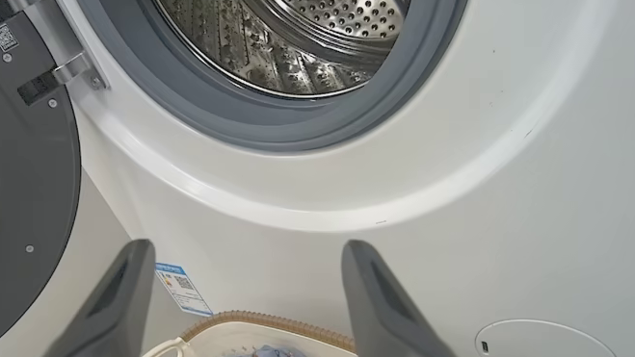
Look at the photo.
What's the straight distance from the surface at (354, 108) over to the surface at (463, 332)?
0.225 m
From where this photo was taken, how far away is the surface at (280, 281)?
0.501 m
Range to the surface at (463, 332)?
0.434 m
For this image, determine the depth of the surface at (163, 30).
0.422 m
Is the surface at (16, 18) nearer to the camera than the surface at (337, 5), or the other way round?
the surface at (16, 18)
